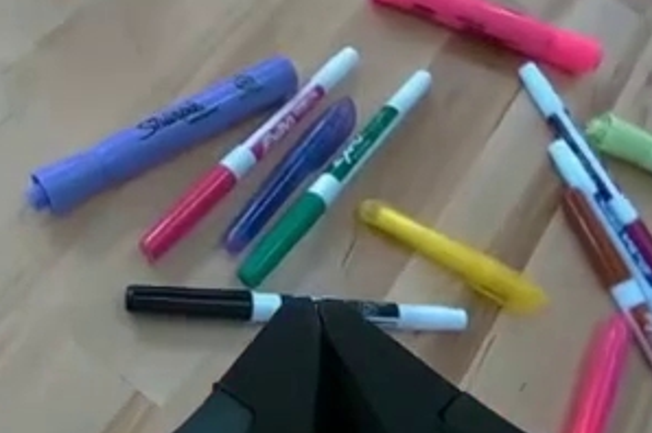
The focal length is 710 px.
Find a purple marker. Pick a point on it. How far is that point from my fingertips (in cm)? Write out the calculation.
Where the fingertips would meet: at (327, 338), depth ~ 11.0 cm
Purple marker: at (200, 116), depth ~ 28.4 cm
Forward = object depth - fingertip depth = 28.4 - 11.0 = 17.4 cm
Right of the fingertips ~ -3.5 cm
Down from the fingertips ~ -5.8 cm
Distance = sqrt(forward**2 + right**2 + down**2) = sqrt(17.4**2 + (-3.5)**2 + (-5.8)**2) = 18.7 cm
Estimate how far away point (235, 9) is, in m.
0.325
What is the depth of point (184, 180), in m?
0.287
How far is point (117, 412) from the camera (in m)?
0.250
